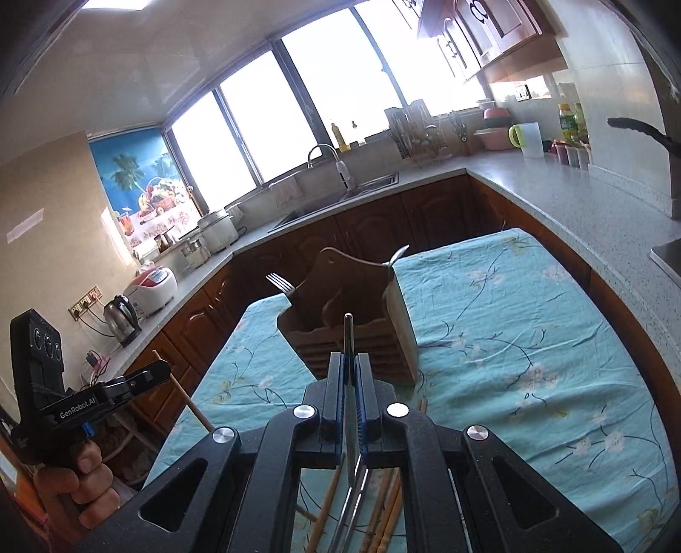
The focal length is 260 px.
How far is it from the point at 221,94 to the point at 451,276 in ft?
7.721

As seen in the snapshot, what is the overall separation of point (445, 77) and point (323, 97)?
905mm

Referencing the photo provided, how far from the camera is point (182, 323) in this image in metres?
1.096

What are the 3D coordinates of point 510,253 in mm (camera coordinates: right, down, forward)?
(332, -78, 451)

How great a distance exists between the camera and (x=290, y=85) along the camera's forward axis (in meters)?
1.501

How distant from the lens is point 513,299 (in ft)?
1.160

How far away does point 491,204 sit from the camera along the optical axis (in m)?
0.844

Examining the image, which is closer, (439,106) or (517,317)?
(517,317)

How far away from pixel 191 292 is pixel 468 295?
126.9 centimetres

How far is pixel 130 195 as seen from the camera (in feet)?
4.636

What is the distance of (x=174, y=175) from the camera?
6.129 feet

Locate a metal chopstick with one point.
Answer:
(349, 340)

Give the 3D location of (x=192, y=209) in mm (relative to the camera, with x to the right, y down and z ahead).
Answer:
(-1434, -768, 2054)

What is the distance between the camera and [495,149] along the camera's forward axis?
45.75 inches

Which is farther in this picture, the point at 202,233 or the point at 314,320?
the point at 202,233

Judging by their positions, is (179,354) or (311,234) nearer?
(179,354)

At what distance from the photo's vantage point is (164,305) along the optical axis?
1.153m

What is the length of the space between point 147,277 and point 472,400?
1.449 metres
